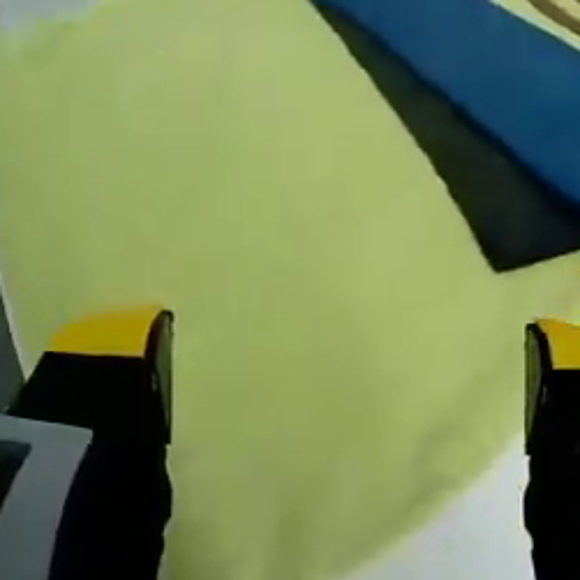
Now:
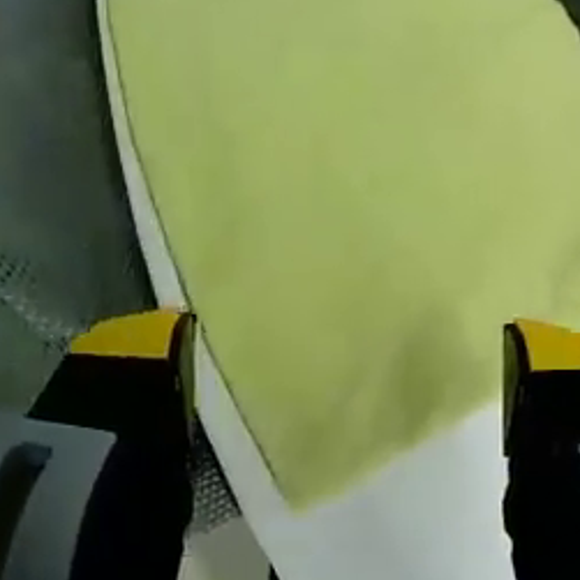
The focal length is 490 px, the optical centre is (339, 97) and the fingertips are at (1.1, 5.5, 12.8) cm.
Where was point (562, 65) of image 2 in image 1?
[425, 228]
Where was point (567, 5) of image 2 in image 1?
[432, 154]
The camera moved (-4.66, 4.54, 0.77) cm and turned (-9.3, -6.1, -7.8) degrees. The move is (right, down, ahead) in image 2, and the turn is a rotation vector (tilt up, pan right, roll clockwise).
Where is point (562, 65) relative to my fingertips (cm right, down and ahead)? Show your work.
Match in image 1: (425, 228)
Lens distortion: too large to triangulate
Estimated depth: about 20.7 cm
Right of the camera: about 10.2 cm
Down from the camera: about -1.4 cm
Offset = (right, down, depth) - fingertips = (10.2, -1.4, 20.7) - (1.1, 5.5, 12.8) = (9.1, -6.9, 7.9) cm
Would closing now pinch that exact spot? no
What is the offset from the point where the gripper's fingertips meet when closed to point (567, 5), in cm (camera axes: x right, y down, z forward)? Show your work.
Match in image 1: (432, 154)
Lens distortion: too large to triangulate
Estimated depth: about 23.0 cm
Right of the camera: about 11.7 cm
Down from the camera: about -4.7 cm
Offset = (right, down, depth) - fingertips = (11.7, -4.7, 23.0) - (1.1, 5.5, 12.8) = (10.6, -10.2, 10.2) cm
Would closing now pinch that exact spot? no
